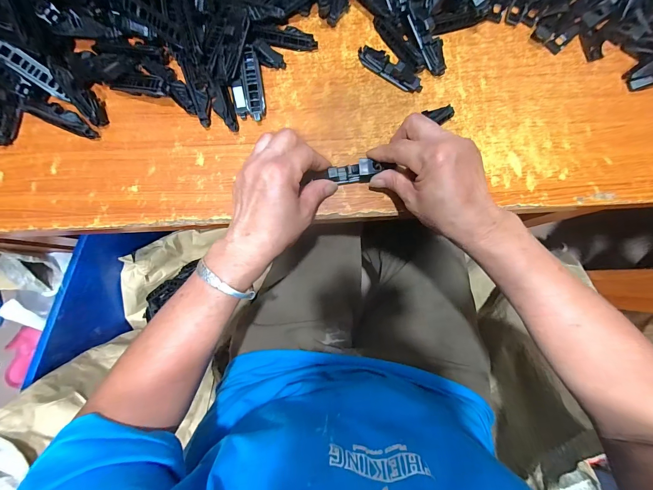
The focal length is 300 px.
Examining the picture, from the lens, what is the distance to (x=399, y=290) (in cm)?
46.0

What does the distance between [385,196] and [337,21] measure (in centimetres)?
21.8

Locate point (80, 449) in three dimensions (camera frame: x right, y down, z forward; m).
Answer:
(-0.180, 0.150, 0.220)

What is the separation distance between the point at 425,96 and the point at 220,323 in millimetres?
330

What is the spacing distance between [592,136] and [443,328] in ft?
0.959

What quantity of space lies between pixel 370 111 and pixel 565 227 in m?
0.935

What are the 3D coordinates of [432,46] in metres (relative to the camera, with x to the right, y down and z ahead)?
(0.116, -0.219, 0.331)

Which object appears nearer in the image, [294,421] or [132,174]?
[294,421]

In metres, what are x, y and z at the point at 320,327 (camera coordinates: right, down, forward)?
(-0.008, 0.113, 0.412)

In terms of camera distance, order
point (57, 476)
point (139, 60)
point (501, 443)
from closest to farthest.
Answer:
point (57, 476) → point (139, 60) → point (501, 443)

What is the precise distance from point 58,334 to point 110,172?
20.08 inches

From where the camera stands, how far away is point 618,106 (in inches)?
13.51

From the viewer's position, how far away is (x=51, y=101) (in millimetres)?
332

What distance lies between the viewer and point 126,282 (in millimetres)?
736

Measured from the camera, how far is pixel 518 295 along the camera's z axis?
0.257m

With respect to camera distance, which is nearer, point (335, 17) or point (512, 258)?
point (512, 258)

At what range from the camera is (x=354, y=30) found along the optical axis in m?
0.356

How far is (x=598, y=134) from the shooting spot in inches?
13.44

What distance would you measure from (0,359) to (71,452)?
40.71 inches

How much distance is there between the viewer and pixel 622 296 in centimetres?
66.5

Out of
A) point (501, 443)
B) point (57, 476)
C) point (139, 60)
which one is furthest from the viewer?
point (501, 443)

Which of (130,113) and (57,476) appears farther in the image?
(130,113)

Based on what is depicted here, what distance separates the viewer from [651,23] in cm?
34.2
